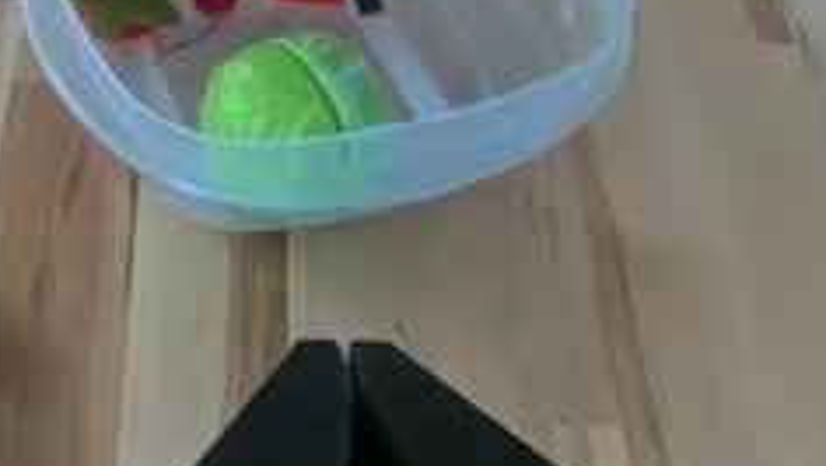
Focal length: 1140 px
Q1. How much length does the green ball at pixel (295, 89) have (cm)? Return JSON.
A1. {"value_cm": 4.7}

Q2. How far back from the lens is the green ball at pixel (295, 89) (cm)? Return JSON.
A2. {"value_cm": 30.1}

